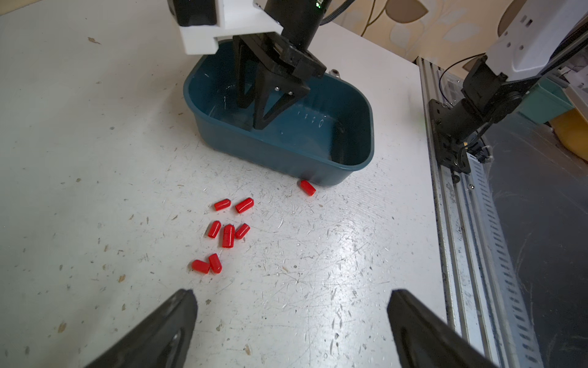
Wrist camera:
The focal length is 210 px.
Question: The teal storage box at 315,143: nearer than 10 cm to the end effector's fingertips? Reply YES or NO.
Answer: NO

